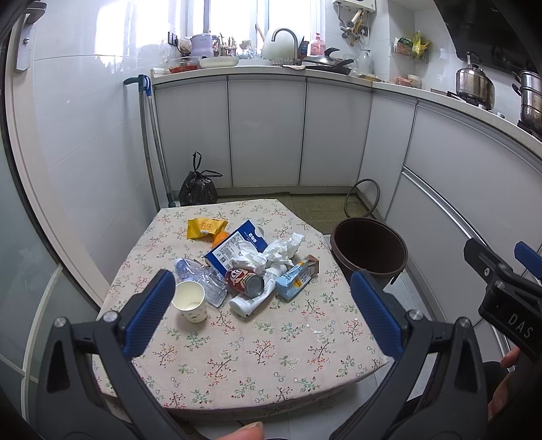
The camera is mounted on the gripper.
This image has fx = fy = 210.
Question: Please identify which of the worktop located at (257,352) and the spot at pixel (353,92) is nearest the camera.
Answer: worktop located at (257,352)

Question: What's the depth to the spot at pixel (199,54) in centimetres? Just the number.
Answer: 98.6

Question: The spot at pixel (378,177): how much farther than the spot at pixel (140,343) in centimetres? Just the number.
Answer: 93.8

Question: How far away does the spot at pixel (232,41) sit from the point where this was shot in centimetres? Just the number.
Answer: 114.5

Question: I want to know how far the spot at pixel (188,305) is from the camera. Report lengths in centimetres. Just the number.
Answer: 42.4

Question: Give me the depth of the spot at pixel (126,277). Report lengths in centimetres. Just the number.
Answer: 47.3

